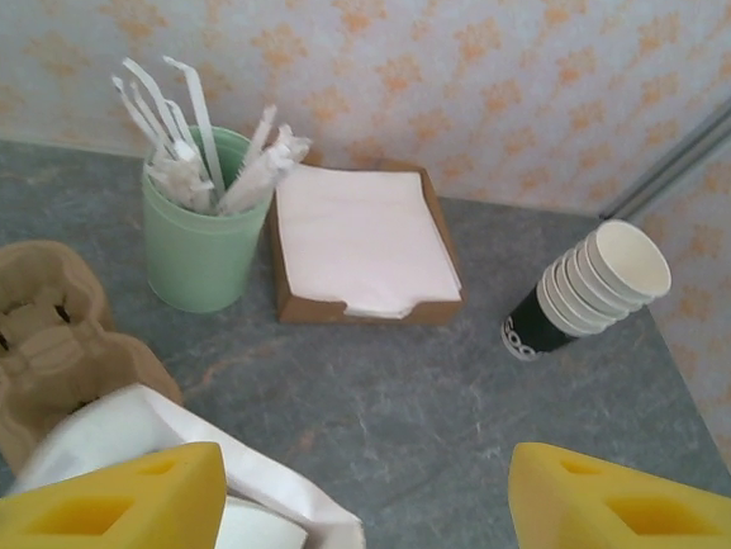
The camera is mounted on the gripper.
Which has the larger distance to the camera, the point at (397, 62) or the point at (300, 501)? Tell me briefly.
It would be the point at (397, 62).
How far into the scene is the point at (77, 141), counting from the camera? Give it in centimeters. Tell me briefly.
It's about 57.6 cm away.
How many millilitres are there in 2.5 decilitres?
There are 250 millilitres in 2.5 decilitres.
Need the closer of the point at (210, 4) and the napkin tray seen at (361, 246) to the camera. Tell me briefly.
The nearer one is the point at (210, 4).
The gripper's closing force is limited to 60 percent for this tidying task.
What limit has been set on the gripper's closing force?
The gripper's closing force is limited to 60 percent.
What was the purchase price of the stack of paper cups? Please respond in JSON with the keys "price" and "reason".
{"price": null, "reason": "The purchase price cannot be determined from the photograph."}
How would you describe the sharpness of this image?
The image is somewhat soft and grainy, with limited fine detail.
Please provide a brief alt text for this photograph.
A robot gripper's view of a grey surface holding straws in a green container, a box of white napkins, stacked paper cups and a moulded pulp tray.
